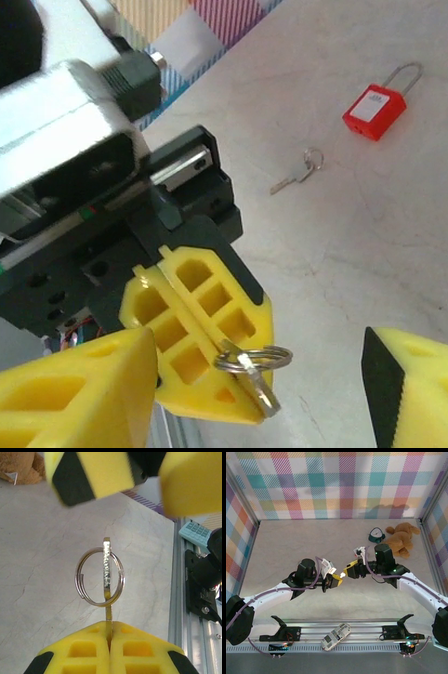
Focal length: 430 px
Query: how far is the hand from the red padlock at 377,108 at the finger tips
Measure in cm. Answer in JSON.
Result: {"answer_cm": 33.3}
